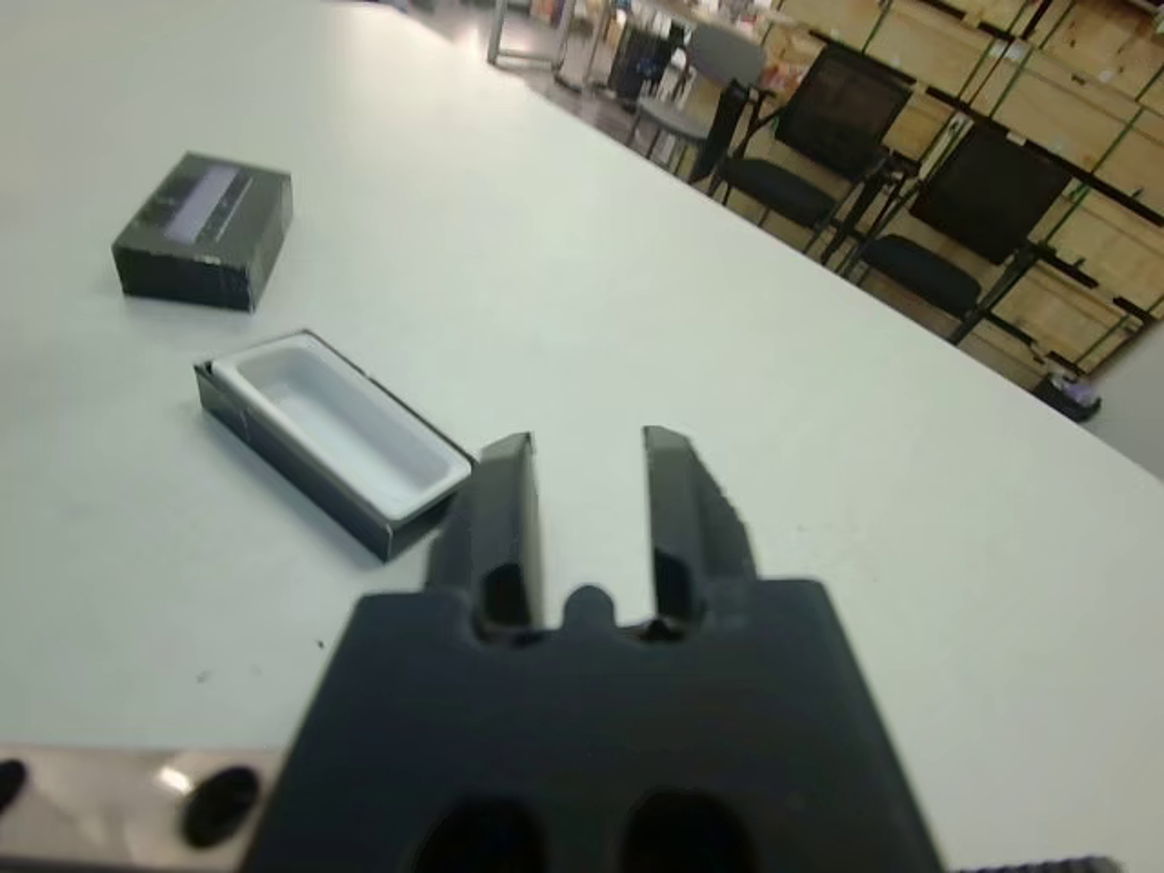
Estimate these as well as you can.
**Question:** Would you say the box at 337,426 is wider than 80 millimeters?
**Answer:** No

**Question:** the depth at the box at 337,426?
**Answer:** ~0.227 meters

